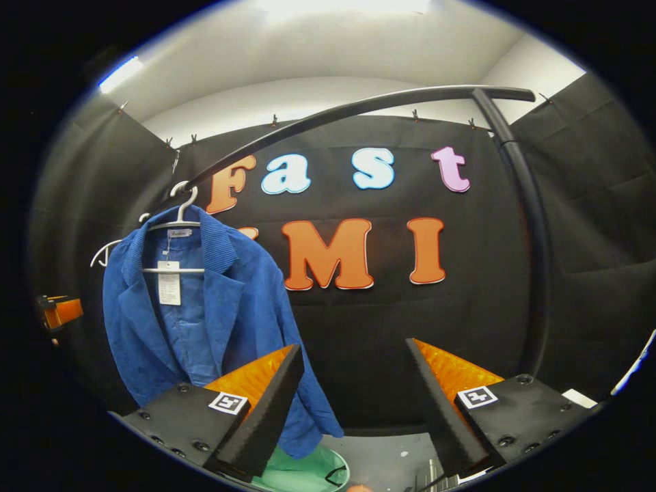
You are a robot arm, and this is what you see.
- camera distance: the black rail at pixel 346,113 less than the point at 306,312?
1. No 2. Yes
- 2.
